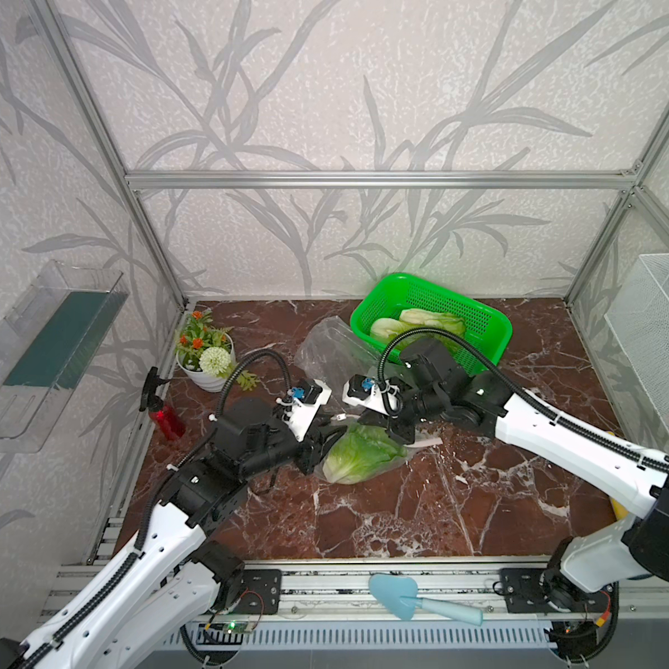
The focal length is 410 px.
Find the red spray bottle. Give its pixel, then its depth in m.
(171, 426), 0.916 m
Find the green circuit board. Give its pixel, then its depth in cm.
(228, 627), 71.6 cm
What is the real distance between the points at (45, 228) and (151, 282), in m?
0.384
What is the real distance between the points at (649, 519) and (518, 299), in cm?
89.7
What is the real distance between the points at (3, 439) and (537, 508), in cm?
92.0
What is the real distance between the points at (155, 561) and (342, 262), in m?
0.870
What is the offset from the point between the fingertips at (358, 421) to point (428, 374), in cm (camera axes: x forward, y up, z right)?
-14.4, 9.8, 10.2
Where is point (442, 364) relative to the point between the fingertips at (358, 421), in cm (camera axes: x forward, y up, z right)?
-15.5, 11.4, 12.0
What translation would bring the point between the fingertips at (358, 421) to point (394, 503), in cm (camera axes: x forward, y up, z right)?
11.9, -19.5, 7.6
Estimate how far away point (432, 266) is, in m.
1.189
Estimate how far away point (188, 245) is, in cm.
112.0
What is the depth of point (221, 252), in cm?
114.1
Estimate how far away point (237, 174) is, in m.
0.959
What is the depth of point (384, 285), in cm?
116.4
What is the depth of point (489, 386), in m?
0.556
